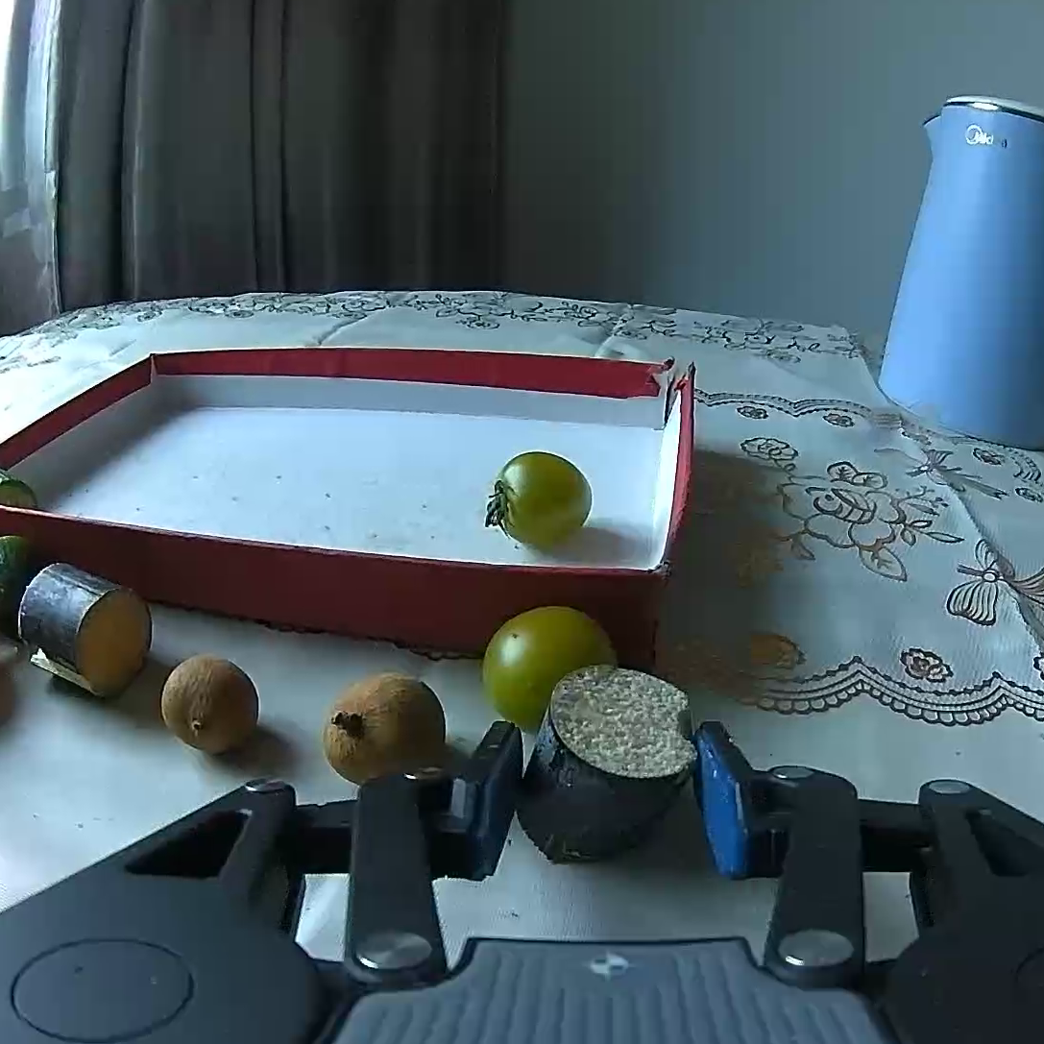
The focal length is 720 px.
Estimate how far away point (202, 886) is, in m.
0.061
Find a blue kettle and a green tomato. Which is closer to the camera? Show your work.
Blue kettle: at (1017, 275), depth ≈ 36.8 cm
Green tomato: at (544, 497), depth ≈ 24.4 cm
Compare the depths: 24.4 < 36.8
Answer: green tomato
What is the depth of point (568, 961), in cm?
5.6
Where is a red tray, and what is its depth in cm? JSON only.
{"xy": [326, 572], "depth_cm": 19.3}
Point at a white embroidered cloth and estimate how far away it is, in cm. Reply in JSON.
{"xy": [998, 601], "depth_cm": 24.9}
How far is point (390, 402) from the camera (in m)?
0.356
